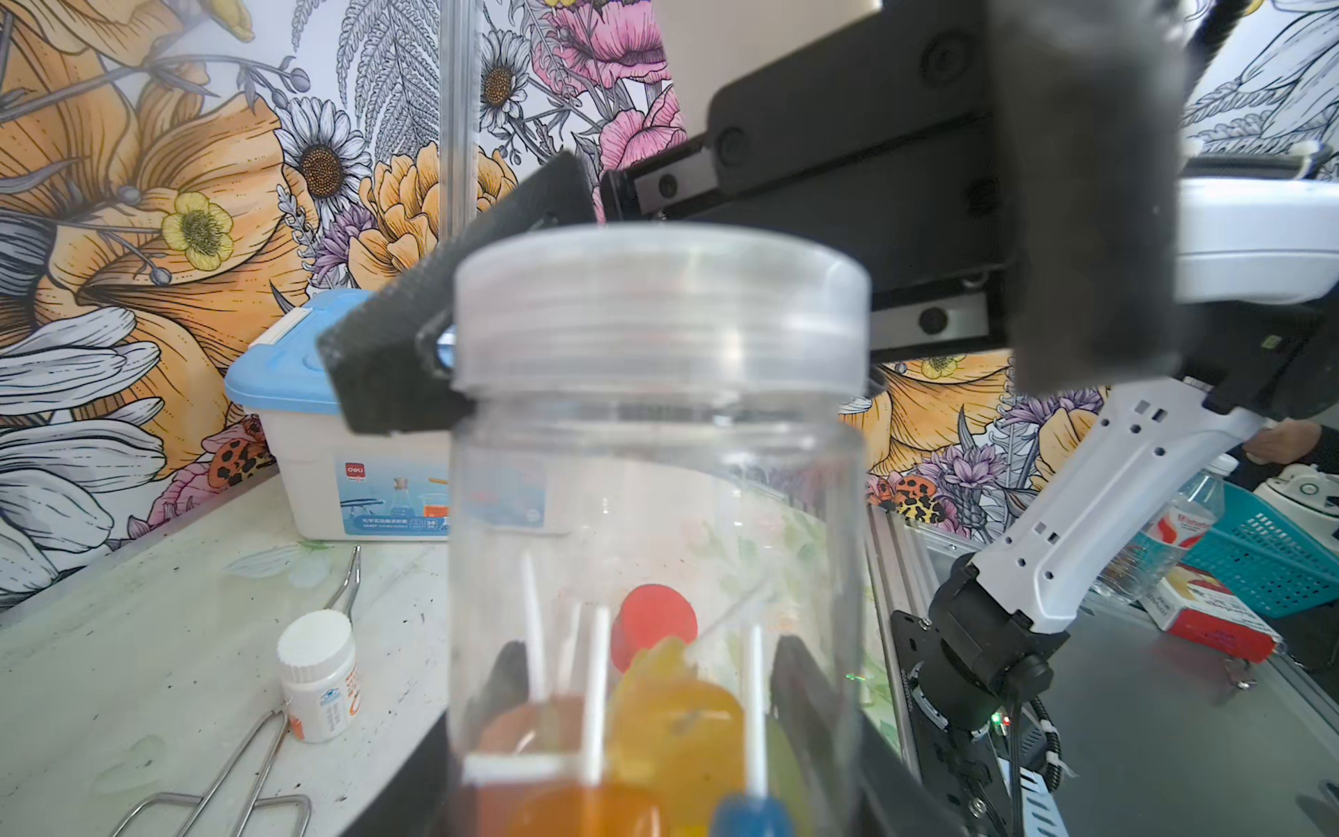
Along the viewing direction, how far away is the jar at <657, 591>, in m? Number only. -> 0.057
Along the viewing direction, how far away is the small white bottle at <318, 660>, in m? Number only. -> 0.313
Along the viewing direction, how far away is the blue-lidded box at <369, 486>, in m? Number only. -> 0.457
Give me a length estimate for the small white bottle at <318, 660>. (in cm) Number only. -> 9.1
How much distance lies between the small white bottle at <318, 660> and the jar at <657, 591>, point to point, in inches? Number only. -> 14.5
